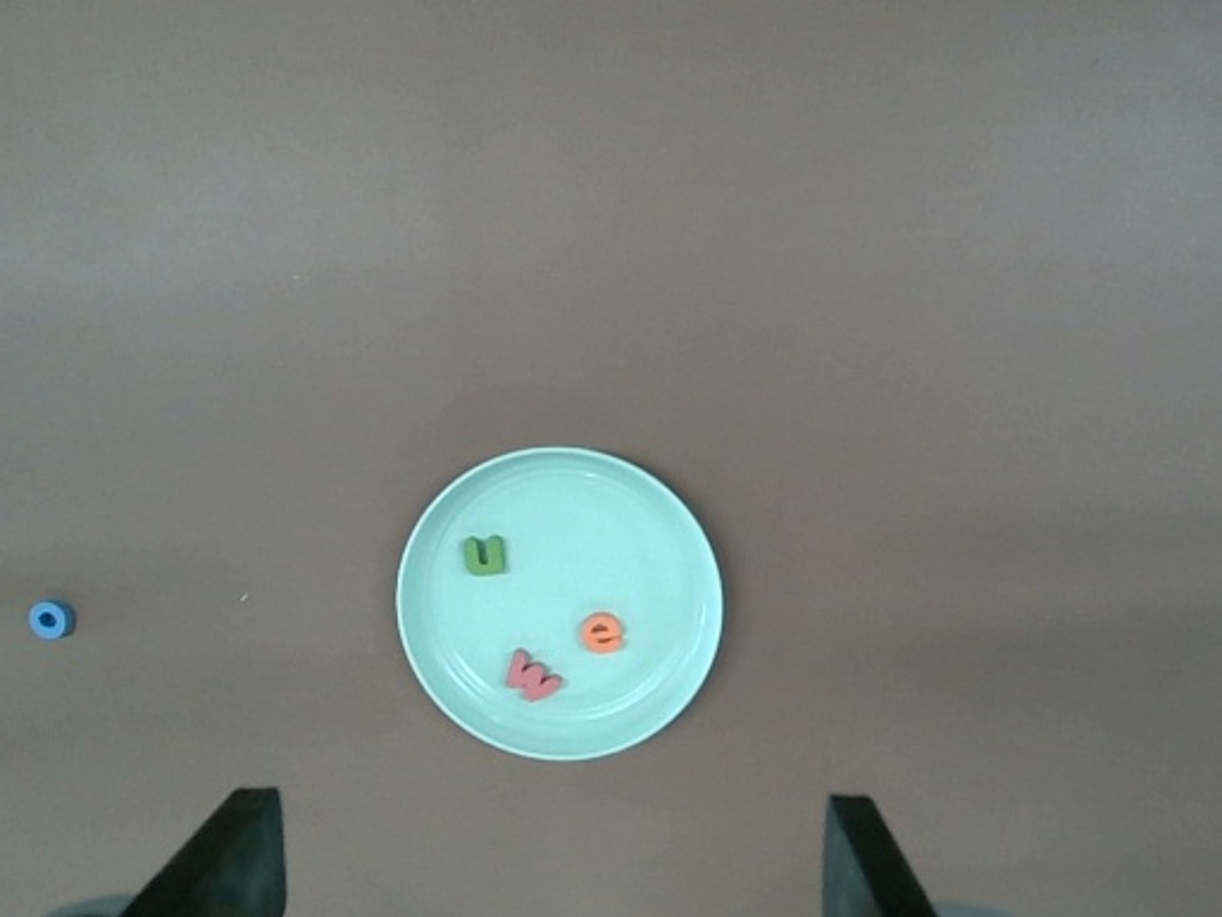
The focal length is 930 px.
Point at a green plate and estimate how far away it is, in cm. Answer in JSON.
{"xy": [570, 529], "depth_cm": 57.1}
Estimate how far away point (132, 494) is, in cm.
58.8
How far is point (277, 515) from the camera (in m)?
0.585
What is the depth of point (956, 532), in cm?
56.2
